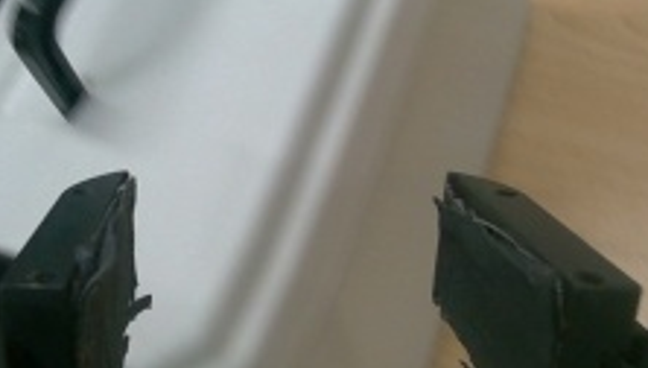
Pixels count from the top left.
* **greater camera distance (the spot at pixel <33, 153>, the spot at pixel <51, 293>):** the spot at pixel <33, 153>
